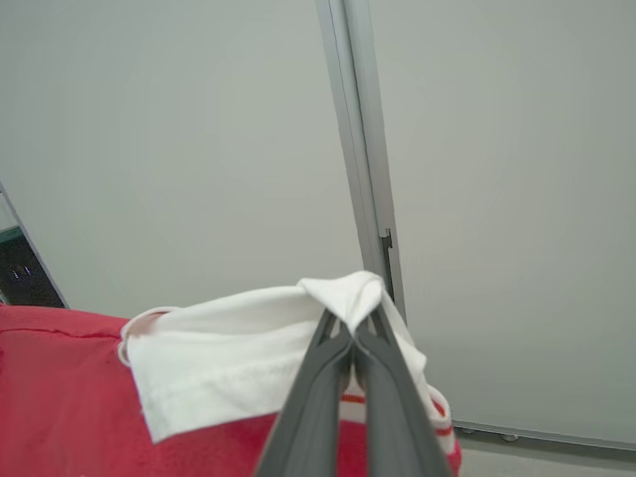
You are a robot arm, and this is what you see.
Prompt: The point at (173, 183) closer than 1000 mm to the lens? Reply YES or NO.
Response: YES.

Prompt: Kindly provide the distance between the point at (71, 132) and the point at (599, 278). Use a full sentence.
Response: The Euclidean distance from the point at (71, 132) to the point at (599, 278) measures 1034 mm.

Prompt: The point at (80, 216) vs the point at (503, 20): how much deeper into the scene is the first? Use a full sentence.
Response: The depth of the point at (80, 216) minus the depth of the point at (503, 20) comes out to 503 mm.

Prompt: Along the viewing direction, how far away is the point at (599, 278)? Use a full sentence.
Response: Along the camera's viewing axis, the point at (599, 278) is 403 mm out.

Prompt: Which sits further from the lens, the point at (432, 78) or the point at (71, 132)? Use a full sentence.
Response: Out of the point at (71, 132) and the point at (432, 78), the one further from the camera is the point at (71, 132).

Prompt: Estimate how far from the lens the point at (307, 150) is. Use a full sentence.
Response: The picture puts the point at (307, 150) at a depth of 525 mm.

